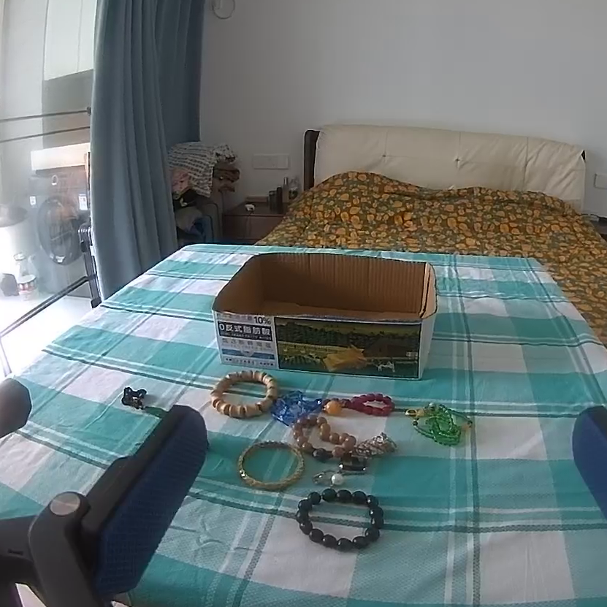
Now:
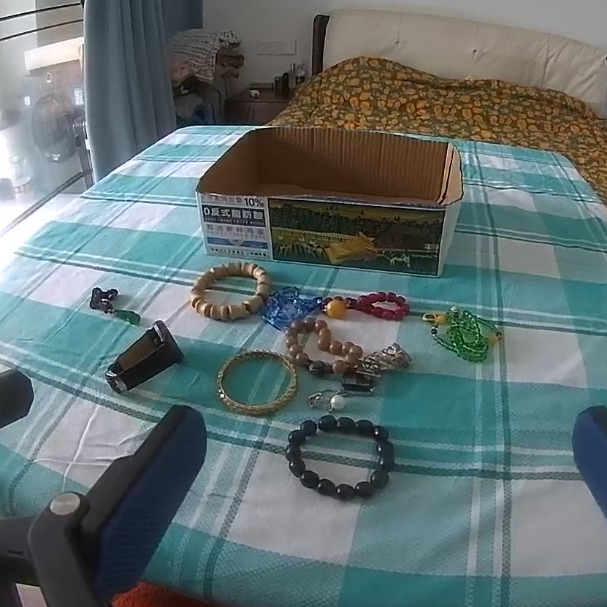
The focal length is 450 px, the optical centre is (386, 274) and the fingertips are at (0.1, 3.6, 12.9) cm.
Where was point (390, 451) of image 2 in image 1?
[380, 514]
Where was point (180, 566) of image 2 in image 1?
[212, 601]
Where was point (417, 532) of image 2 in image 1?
[404, 572]
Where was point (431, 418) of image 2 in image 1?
[413, 489]
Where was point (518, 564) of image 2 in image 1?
[488, 595]
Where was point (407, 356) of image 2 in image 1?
[393, 443]
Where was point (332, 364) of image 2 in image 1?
[332, 451]
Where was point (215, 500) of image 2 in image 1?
[240, 552]
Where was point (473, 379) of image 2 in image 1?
[448, 459]
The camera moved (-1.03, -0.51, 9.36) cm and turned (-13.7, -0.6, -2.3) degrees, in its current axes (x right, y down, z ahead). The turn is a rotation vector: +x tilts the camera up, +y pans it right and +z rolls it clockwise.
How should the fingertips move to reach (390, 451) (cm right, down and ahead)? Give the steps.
In image 1: (380, 514)
Lens distortion: too large to triangulate
Depth: about 29.4 cm
Right of the camera: about 0.2 cm
Down from the camera: about 12.2 cm
From the fingertips = (right, down, depth) - fingertips = (0.2, 12.2, 29.4) - (0.1, 3.6, 12.9) = (0.1, 8.6, 16.5) cm
Between the fingers? no
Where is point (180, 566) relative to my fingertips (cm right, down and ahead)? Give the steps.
In image 1: (212, 601)
Lens distortion: too large to triangulate
Depth: about 21.0 cm
Right of the camera: about -12.5 cm
Down from the camera: about 17.8 cm
From the fingertips = (right, down, depth) - fingertips = (-12.5, 17.8, 21.0) - (0.1, 3.6, 12.9) = (-12.6, 14.2, 8.1) cm
Between the fingers? no
